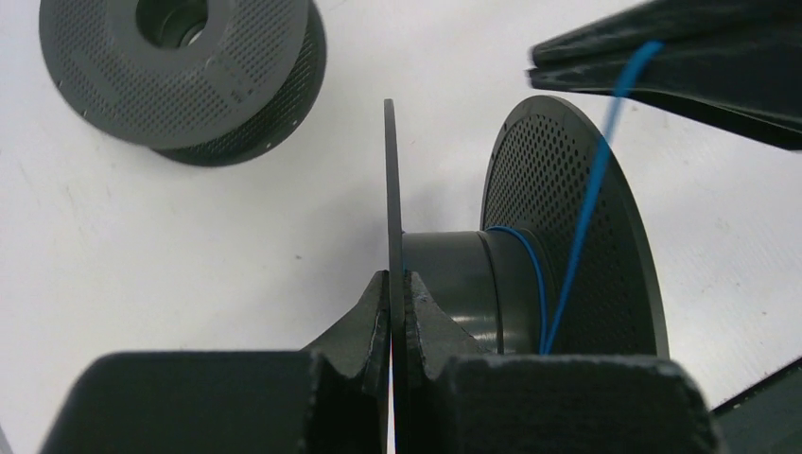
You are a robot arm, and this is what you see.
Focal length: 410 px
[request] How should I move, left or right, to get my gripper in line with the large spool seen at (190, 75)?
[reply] left
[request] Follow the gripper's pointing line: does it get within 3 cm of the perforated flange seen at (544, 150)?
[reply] nope
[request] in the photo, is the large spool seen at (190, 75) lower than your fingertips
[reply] nope
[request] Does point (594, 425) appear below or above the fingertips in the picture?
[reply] below
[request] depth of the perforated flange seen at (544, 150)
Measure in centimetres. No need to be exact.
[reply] 16
